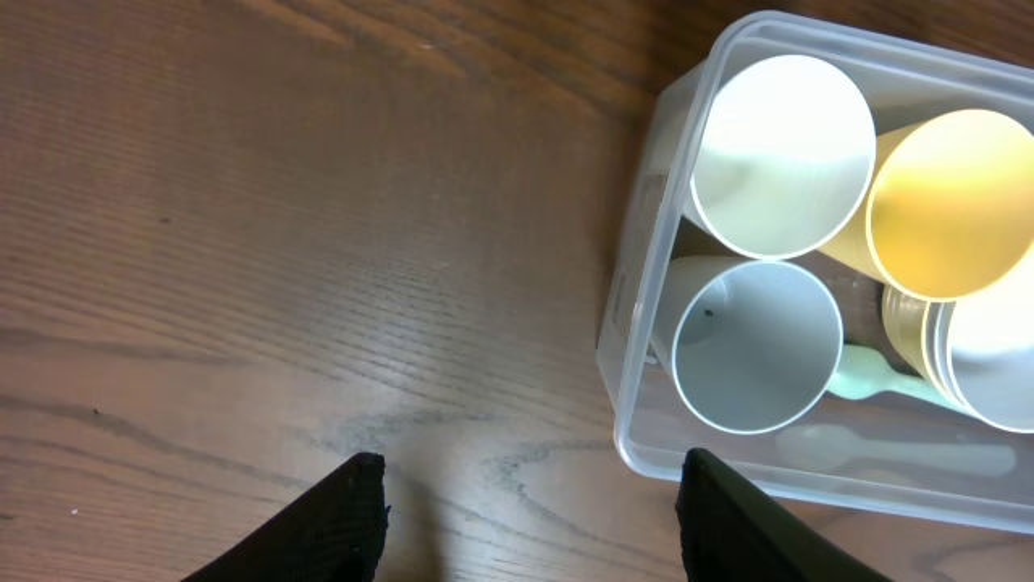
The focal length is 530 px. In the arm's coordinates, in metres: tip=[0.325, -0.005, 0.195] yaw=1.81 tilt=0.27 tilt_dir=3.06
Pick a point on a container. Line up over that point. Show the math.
Container: pixel (921, 81)
Where the gripper would land: (487, 276)
Error right in the image ≈ 0.169 m
Error up in the image ≈ 0.094 m
Image right, in the arm's axes = (cos(yaw), sin(yaw)) = (cos(1.81), sin(1.81)) = (-0.237, 0.972)
Image up, in the arm's axes = (-sin(yaw), cos(yaw)) = (-0.972, -0.237)
Move = error right * image right + error up * image up = 0.169 * (-0.237, 0.972) + 0.094 * (-0.972, -0.237) = (-0.131, 0.142) m
New position = tip + move = (0.325, -0.005) + (-0.131, 0.142) = (0.194, 0.137) m
Distance to move = sqrt((-0.131)^2 + 0.142^2) = 0.193 m
Lined up before the move (within 0.02 m)? 0.193 >= 0.02, so no
